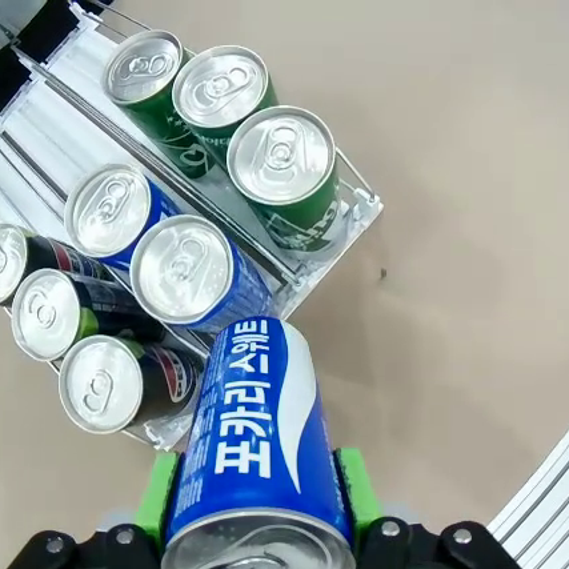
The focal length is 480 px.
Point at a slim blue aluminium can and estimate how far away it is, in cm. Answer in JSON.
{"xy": [256, 556], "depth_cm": 10.6}
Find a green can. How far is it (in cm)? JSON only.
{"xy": [221, 87], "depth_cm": 22.8}
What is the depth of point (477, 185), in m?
0.334
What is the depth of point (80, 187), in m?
0.240
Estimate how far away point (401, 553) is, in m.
0.093
